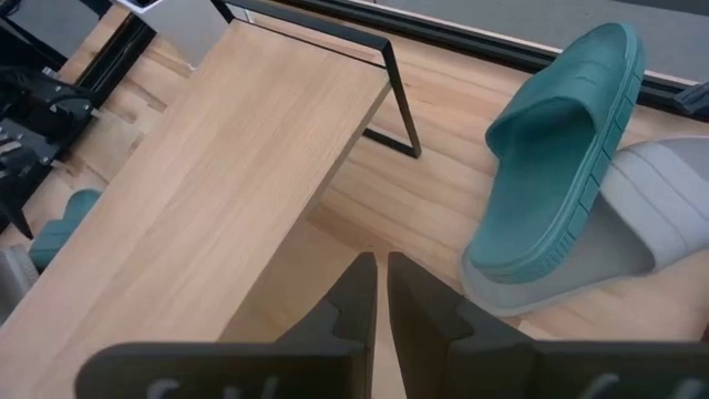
Q1. Avoiding the black frame bar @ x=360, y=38: gripper up or down in frame?
A. up B. down
A1. B.

Q2. how far and which way, in camera directions (left/right, up/down, forward/back), is the light grey rubber slide @ x=646, y=228 from the teal slide @ x=552, y=137?
A. 39 mm to the right; 76 mm up; 54 mm back B. 39 mm to the left; 76 mm up; 54 mm back C. 39 mm to the right; 76 mm down; 54 mm back D. 39 mm to the left; 76 mm down; 54 mm back
A2. C.

Q3. To reach the black frame bar, which way would the teal slide @ x=552, y=137 need to slide across the image, right or left?
A. right B. left
A3. B.

